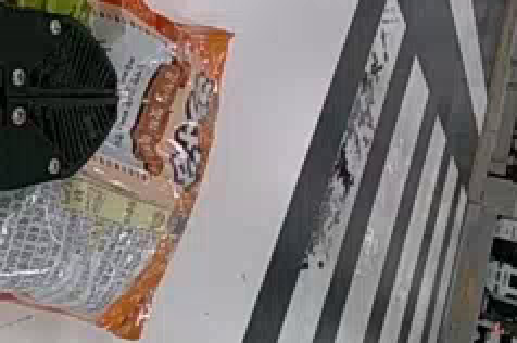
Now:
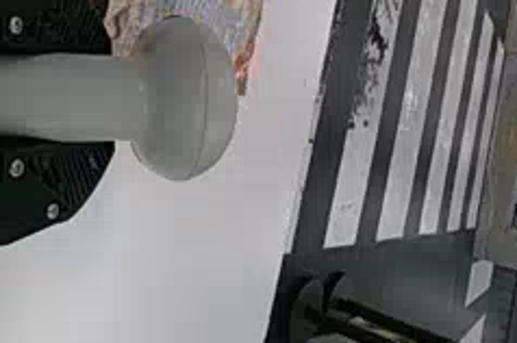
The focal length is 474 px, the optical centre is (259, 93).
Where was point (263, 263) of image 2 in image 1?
out of view
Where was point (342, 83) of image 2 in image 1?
[302, 216]
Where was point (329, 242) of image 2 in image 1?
out of view
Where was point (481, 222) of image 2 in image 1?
out of view
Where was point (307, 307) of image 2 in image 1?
out of view
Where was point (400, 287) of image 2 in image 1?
out of view
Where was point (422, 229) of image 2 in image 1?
out of view
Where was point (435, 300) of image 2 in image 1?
out of view
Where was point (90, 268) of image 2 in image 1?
out of view
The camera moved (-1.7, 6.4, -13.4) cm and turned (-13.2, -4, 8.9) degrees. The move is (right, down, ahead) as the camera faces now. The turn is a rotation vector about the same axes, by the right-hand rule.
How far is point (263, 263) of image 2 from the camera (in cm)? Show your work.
Match in image 1: out of view, so can't triangulate
Depth by eye: about 52.2 cm
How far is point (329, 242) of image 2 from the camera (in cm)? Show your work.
Match in image 1: out of view, so can't triangulate
Depth by eye: about 241.0 cm
